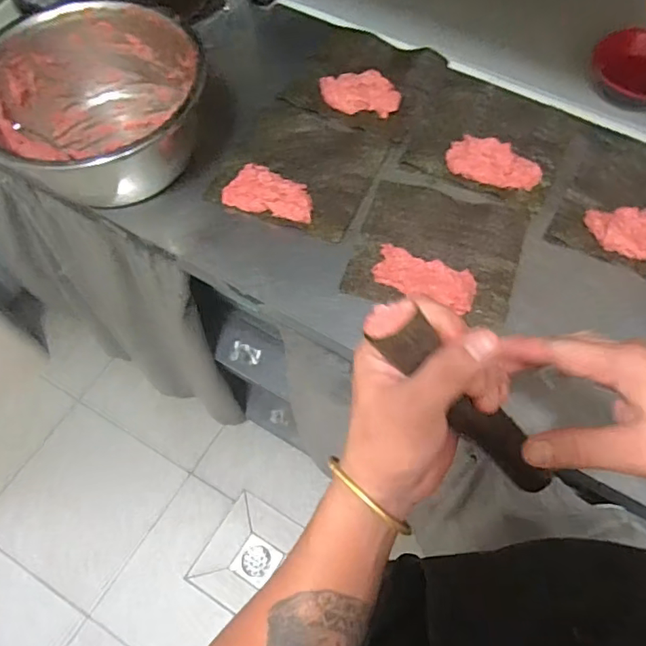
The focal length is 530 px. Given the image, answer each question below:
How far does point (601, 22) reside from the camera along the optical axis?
2.878ft

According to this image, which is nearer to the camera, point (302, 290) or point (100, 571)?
point (302, 290)

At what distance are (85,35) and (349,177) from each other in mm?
432

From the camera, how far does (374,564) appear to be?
319 millimetres

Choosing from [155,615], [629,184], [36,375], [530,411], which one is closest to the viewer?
[530,411]

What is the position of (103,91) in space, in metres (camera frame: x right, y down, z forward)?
(-0.310, -0.325, 0.781)

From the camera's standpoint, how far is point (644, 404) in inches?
11.69

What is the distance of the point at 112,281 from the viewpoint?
967mm

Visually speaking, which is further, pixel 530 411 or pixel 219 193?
pixel 219 193

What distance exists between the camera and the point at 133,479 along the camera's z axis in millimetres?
1360

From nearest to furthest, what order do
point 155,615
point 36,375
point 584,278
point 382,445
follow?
point 382,445 < point 584,278 < point 155,615 < point 36,375

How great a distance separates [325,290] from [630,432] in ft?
1.323

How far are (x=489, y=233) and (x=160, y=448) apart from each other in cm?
106.7

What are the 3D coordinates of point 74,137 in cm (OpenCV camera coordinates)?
(-35.4, -26.3, 78.5)

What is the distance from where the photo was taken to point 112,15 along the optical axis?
0.743 metres

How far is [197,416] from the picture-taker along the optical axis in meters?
1.405

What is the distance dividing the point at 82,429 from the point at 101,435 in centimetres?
5.7

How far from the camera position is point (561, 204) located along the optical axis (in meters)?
0.692

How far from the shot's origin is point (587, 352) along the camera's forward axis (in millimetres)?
326

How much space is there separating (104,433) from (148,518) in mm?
280

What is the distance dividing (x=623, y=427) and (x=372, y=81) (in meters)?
0.635

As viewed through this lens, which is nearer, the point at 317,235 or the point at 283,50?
the point at 317,235

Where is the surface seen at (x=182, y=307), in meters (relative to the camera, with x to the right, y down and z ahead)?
(-0.218, -0.022, 0.830)
